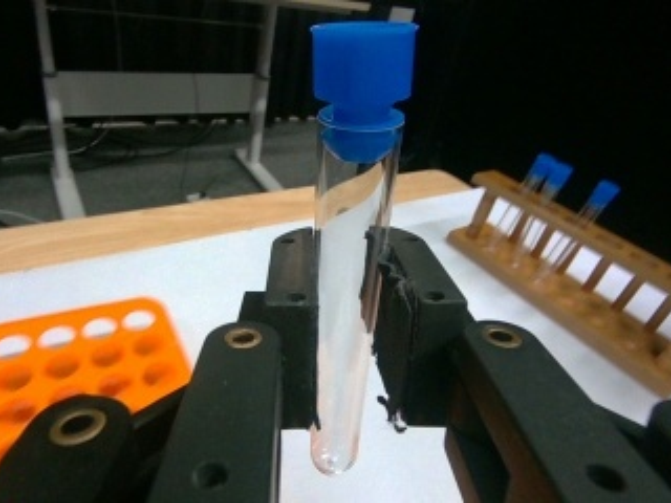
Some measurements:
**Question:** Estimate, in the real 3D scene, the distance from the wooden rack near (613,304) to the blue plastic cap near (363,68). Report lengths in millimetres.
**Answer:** around 473mm

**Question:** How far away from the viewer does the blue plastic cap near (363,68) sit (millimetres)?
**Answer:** around 63mm

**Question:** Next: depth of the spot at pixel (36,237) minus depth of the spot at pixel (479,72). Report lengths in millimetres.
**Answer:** around -906mm

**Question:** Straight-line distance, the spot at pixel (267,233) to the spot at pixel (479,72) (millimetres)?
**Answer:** around 1091mm

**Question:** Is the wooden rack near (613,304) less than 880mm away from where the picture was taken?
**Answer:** yes

